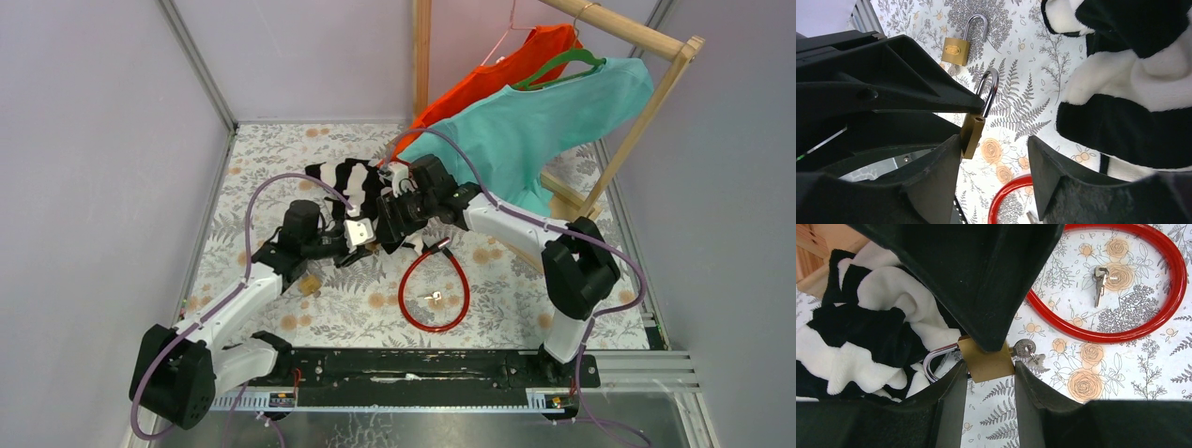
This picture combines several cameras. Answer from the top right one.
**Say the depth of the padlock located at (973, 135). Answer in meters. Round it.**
~0.14 meters.

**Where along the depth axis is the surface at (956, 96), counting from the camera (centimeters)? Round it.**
~15 centimeters.

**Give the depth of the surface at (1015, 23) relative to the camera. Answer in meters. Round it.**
~0.28 meters.

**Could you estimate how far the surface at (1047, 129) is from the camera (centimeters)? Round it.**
~26 centimeters.

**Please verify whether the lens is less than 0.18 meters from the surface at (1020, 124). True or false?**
False.

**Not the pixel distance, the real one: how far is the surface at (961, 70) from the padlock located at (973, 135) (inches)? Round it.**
~9 inches.

